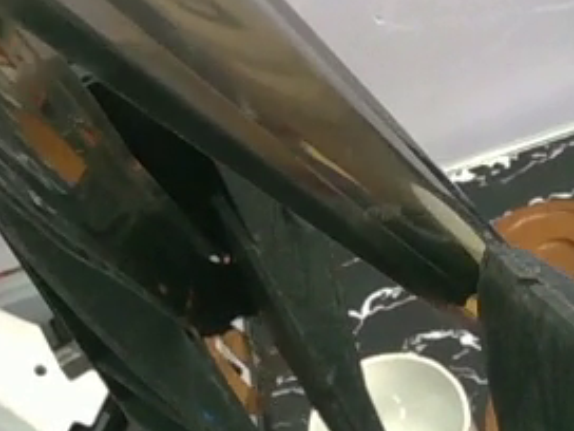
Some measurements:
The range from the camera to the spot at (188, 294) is 20.6 centimeters.
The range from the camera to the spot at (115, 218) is 19.2 centimeters.
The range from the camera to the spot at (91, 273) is 19.3 centimeters.
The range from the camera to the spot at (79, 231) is 18.6 centimeters.
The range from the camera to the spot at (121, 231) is 19.3 centimeters.
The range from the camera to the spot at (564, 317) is 10.9 centimeters.
